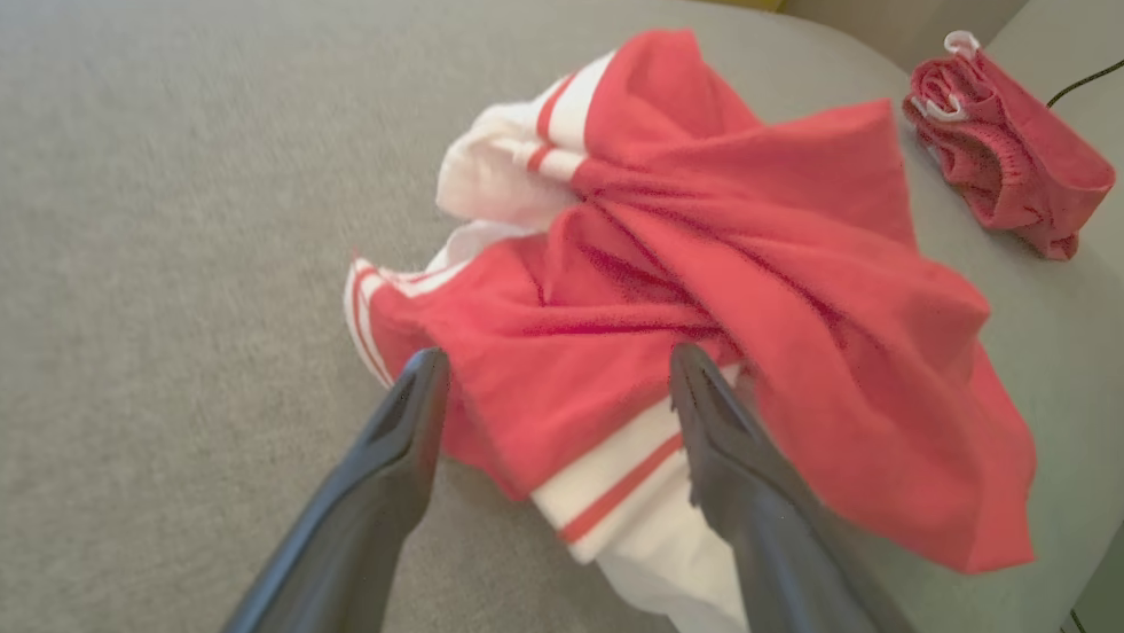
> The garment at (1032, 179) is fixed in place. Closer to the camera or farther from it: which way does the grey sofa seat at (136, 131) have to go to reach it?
farther
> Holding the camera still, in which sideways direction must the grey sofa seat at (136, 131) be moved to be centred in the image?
right
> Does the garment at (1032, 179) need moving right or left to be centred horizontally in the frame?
left
